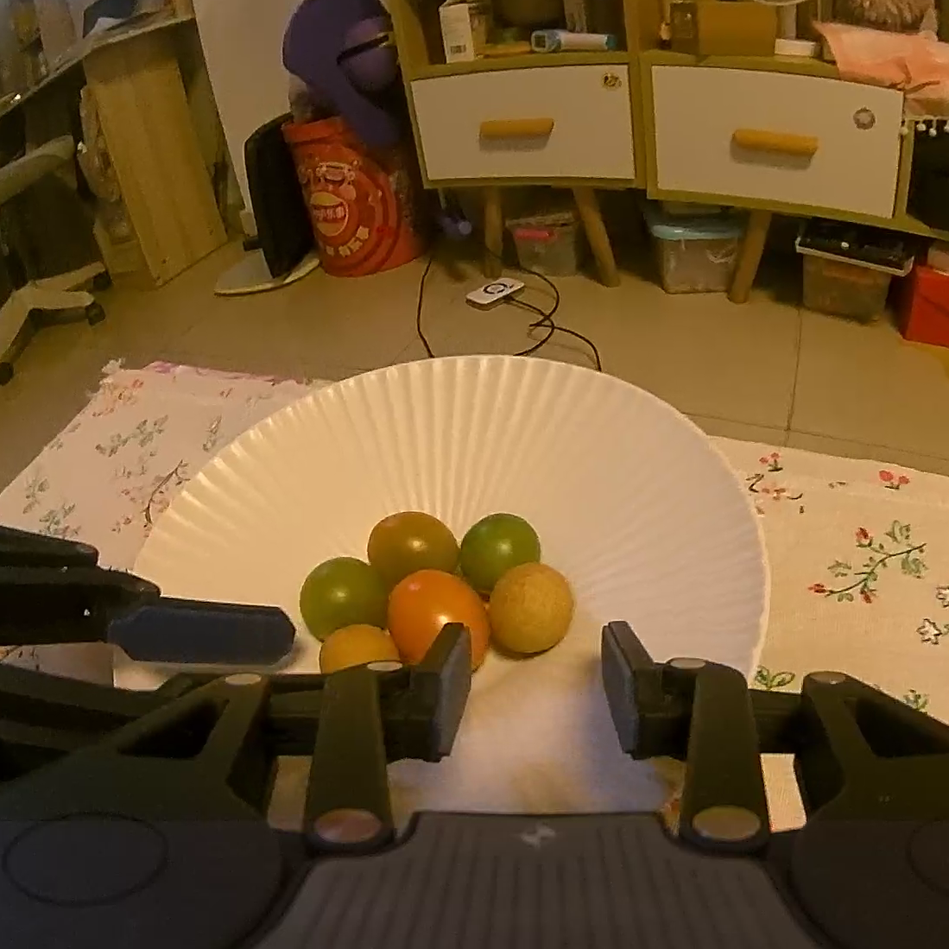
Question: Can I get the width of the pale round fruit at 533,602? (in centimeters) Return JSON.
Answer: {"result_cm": 2.6}

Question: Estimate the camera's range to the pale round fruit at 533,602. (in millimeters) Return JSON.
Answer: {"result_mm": 188}

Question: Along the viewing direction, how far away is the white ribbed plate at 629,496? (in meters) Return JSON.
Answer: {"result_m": 0.220}

